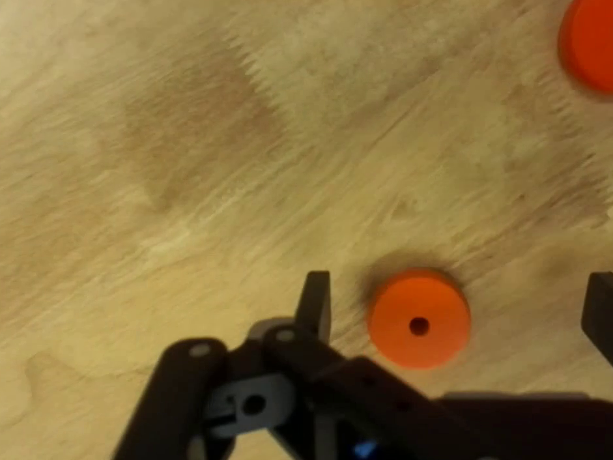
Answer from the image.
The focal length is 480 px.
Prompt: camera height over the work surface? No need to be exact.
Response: approximately 17 centimetres

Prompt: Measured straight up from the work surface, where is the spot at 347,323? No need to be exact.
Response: approximately 0 centimetres

